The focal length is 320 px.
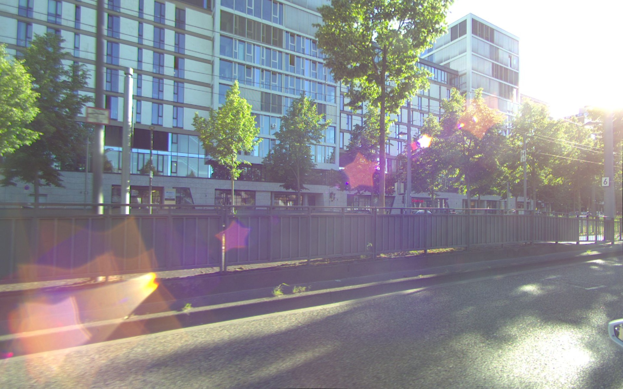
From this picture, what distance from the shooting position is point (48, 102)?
20623 mm

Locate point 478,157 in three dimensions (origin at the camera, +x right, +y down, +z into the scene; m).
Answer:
(13.34, -3.10, 25.95)

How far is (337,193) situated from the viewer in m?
50.2

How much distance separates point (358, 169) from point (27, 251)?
34065 millimetres

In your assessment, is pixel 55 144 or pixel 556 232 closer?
pixel 556 232

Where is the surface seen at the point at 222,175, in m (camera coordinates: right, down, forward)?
(-11.84, -2.64, 41.37)

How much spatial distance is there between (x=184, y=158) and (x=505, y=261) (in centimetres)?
3830

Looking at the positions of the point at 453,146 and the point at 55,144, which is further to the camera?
the point at 453,146

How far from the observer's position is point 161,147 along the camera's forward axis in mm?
37803

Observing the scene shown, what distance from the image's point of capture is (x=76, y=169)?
33.5 m

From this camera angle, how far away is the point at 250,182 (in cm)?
4298

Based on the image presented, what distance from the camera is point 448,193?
6369 centimetres

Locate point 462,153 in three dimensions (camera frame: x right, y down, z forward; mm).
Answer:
(11724, -3255, 25141)

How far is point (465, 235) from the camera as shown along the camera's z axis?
7.51 meters

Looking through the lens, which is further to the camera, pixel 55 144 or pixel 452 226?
pixel 55 144

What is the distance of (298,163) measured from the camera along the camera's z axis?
32.1 m

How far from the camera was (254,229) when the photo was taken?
4.95 metres

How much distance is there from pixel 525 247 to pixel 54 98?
26678mm

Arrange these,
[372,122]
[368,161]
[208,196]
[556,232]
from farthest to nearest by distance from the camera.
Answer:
[208,196] → [368,161] → [556,232] → [372,122]

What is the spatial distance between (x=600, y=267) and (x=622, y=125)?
13.5m

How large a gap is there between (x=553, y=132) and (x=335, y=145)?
25965 millimetres

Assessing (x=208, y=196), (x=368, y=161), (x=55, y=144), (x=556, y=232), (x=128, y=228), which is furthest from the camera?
(x=208, y=196)

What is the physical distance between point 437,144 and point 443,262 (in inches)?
914
